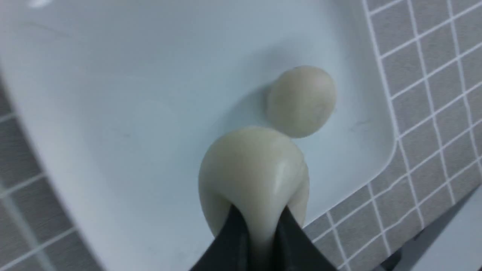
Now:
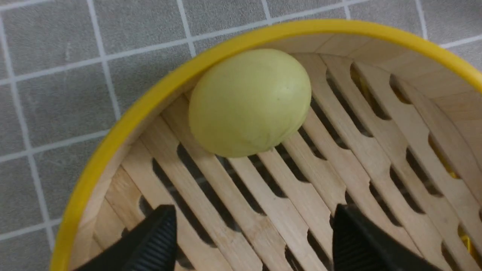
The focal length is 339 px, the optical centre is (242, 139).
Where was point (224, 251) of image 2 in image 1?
out of view
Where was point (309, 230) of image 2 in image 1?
out of view
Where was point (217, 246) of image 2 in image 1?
out of view
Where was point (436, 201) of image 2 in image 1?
out of view
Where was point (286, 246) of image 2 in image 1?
out of view
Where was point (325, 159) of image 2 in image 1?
out of view
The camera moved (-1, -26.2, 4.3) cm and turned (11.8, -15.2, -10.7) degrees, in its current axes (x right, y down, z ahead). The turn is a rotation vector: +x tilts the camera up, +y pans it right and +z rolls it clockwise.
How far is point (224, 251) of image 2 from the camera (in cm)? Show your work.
In image 1: out of view, so can't triangulate
Depth ~ 16.0 cm
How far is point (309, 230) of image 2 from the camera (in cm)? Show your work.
In image 1: out of view, so can't triangulate
Depth ~ 17.0 cm
